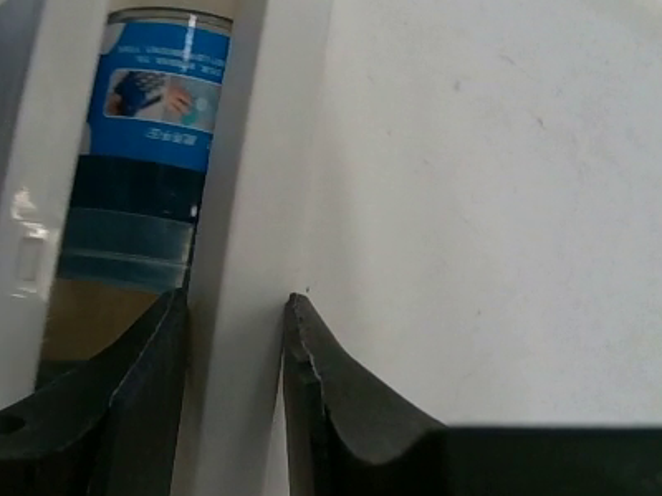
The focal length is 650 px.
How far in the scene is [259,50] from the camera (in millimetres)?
151

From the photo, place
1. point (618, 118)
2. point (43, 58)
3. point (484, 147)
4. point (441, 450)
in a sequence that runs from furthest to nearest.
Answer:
point (618, 118)
point (484, 147)
point (43, 58)
point (441, 450)

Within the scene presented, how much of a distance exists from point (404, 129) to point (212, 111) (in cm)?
6.7

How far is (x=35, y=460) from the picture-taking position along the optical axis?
0.05 meters

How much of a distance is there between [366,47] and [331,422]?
0.15 meters

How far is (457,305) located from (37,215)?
0.422ft

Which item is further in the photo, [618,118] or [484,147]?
[618,118]

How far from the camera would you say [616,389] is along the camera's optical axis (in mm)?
233

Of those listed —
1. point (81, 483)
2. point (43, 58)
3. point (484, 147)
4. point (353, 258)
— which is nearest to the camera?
point (81, 483)

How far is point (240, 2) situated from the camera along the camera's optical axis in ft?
0.55

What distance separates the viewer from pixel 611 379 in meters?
0.23

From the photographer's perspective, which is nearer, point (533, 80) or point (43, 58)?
point (43, 58)

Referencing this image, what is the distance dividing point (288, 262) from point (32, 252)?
0.06m

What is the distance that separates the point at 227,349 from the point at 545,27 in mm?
163

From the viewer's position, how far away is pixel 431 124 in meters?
0.21

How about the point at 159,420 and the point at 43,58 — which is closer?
the point at 159,420

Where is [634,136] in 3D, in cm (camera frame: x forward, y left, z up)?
(24.3, -10.8, 4.0)

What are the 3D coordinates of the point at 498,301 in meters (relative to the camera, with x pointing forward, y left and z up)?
(0.214, -0.053, -0.017)

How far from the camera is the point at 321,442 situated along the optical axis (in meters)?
0.07

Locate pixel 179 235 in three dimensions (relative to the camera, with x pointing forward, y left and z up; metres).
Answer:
(0.158, 0.038, 0.003)

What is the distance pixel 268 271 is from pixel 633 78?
0.559 feet

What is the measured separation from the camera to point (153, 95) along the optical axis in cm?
15.8

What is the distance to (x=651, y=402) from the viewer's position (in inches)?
9.39
